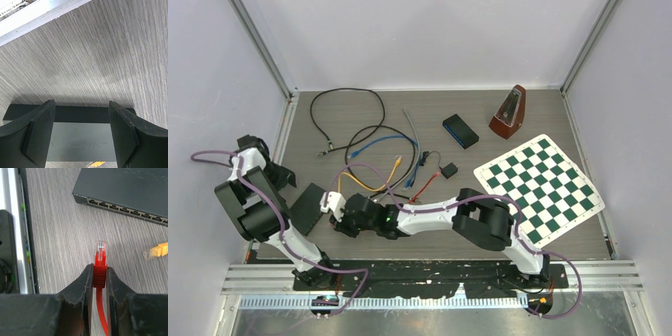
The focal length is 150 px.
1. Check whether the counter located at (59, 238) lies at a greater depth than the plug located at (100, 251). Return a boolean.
True
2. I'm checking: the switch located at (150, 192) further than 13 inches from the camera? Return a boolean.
False
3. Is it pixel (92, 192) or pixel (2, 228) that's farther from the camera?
Pixel (2, 228).
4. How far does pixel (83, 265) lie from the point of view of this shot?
8.0 inches.
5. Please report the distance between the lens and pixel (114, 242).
8.0 inches.
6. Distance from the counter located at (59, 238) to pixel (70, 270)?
1.9 inches.
